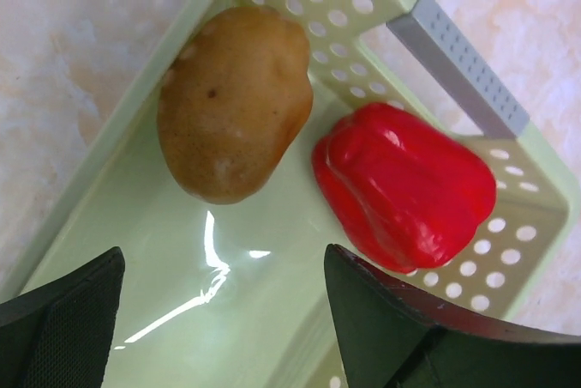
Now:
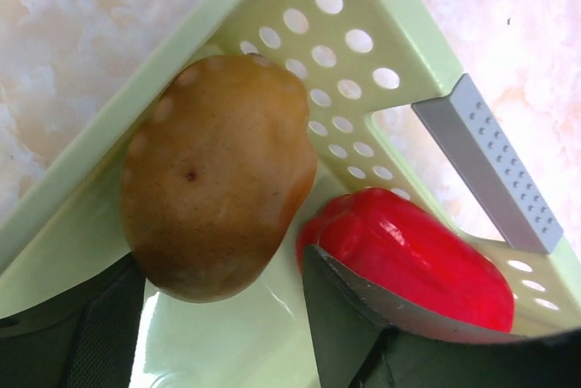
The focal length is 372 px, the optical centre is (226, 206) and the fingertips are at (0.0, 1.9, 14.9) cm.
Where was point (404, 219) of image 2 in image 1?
[398, 125]
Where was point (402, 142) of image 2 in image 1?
[398, 58]
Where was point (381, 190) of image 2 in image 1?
[378, 103]
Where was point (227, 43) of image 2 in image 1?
out of view
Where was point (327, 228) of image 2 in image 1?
[334, 140]
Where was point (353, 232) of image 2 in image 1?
[354, 139]
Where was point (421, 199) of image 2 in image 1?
[412, 107]
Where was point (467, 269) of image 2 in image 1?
[456, 163]
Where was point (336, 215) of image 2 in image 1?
[341, 129]
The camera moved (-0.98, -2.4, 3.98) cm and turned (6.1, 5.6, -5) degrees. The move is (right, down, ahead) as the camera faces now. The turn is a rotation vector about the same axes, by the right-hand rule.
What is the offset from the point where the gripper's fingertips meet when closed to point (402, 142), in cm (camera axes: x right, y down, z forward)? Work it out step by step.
In image 1: (398, 58)
Lens distortion: small
Without the rotation = (398, 58) rotated by (-6.1, -5.6, 5) degrees = (360, 120)
Parallax in x = 360 − 402 = -42 px
Pixels from centre = 360 − 226 = 134 px
Depth = (focal length × move right − pixels from centre × move ahead) / parallax = (372 × (-0.98) − 134 × 3.98) / (-42) = (-364.56 − 533.32) / (-42) = -897.88 / (-42) = 21.4 cm
Right of the camera = (x − centre x) × depth / focal length = (402 − 226) × 21.4 / 372 = 10.1 cm
Down from the camera = (y − centre y) × depth / focal length = (142 − 206) × 21.4 / 372 = -3.7 cm
From the fingertips = (right, down, depth) − fingertips = (10.1, -3.7, 21.4) − (0.0, 1.9, 14.9) = (10.1, -5.6, 6.5) cm
Between the fingers? no
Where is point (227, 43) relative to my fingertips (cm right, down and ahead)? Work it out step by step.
In image 1: out of view, so can't triangulate
Estimated depth ≈ 14.8 cm
Right of the camera = (x − centre x) × depth / focal length = (227 − 226) × 14.8 / 372 = 0.0 cm
Down from the camera = (y − centre y) × depth / focal length = (43 − 206) × 14.8 / 372 = -6.5 cm
From the fingertips = (right, down, depth) − fingertips = (0.0, -6.5, 14.8) − (0.0, 1.9, 14.9) = (0.0, -8.4, -0.1) cm
Between the fingers? no
